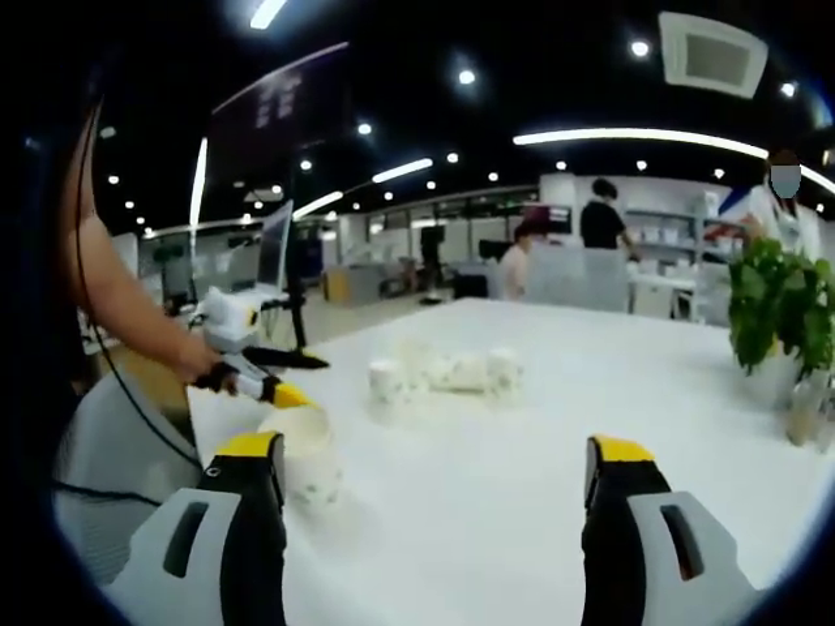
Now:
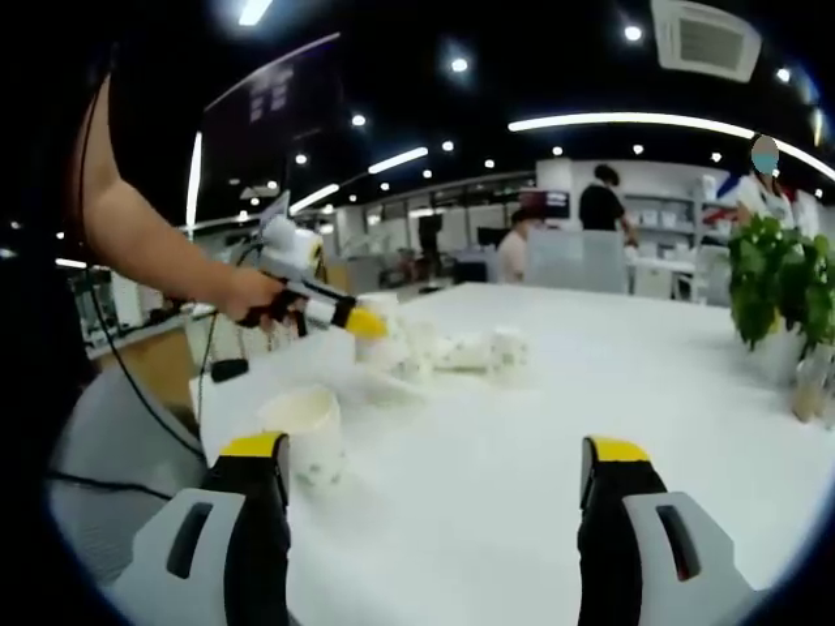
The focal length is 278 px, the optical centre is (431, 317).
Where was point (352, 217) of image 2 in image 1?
[355, 225]
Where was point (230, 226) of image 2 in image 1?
[233, 228]
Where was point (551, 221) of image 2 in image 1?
[553, 236]
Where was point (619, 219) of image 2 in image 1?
[620, 235]
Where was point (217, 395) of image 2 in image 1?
[214, 404]
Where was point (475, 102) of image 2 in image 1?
[481, 115]
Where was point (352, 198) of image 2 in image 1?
[356, 206]
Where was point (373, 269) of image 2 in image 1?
[374, 278]
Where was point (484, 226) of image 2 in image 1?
[486, 238]
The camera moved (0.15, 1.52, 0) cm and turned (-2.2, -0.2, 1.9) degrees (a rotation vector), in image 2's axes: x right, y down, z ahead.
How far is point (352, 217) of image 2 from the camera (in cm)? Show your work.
Match in image 1: (355, 225)
Lens distortion: too large to triangulate
Depth ≈ 526.4 cm
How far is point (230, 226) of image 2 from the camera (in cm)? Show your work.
Match in image 1: (233, 228)
Lens distortion: too large to triangulate
Depth ≈ 437.3 cm
